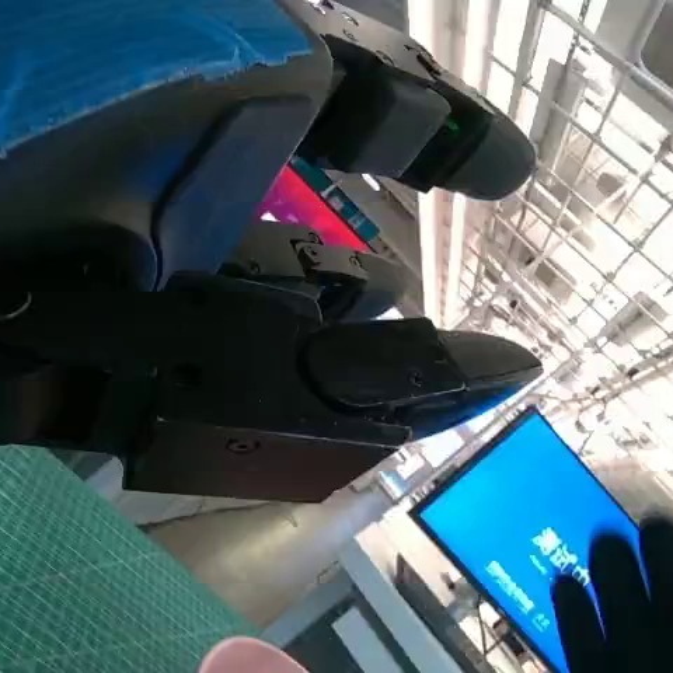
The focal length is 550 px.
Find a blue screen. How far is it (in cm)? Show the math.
Pixel: (525, 539)
Opposite edges: (486, 594), (603, 487)
Apparent size = sqrt((603 - 486)**2 + (594 - 487)**2) = 159 px
Physical size ~ 31.7 cm
Distance from the camera = focal length * physical size / apparent size = 550 * 31.7 / 159 = 109.7 cm
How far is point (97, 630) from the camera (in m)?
0.34
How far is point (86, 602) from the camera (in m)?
0.35
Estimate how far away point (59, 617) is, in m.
0.32
